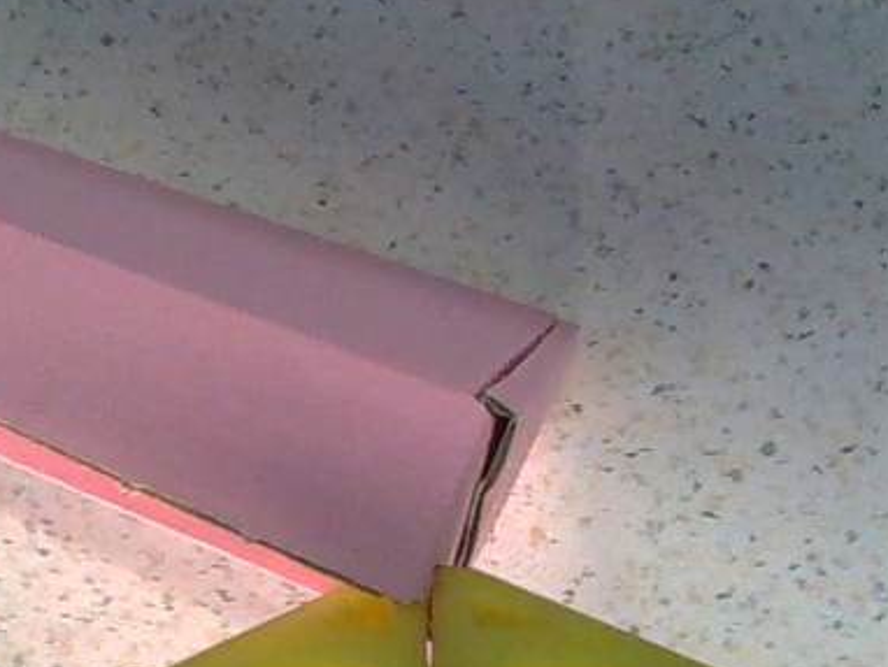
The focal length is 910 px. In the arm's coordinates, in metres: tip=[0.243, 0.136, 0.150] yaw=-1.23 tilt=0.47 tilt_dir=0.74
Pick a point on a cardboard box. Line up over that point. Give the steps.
Cardboard box: pixel (319, 407)
Going straight down, the gripper lands at: (539, 402)
Offset right in the image ≈ -0.015 m
Offset up in the image ≈ 0.019 m
Image right, in the arm's axes = (cos(yaw), sin(yaw)) = (cos(-1.23), sin(-1.23)) = (0.334, -0.942)
Image up, in the arm's axes = (-sin(yaw), cos(yaw)) = (0.942, 0.334)
Move = offset right × image right + offset up × image up = -0.015 × (0.334, -0.942) + 0.019 × (0.942, 0.334) = (0.013, 0.020) m
Target = tip + move = (0.243, 0.136) + (0.013, 0.020) = (0.256, 0.156) m
Length of the move = √(0.013² + 0.020²) = 0.024 m
Already lined up (within 0.02 m)? 0.024 ≥ 0.02, so no
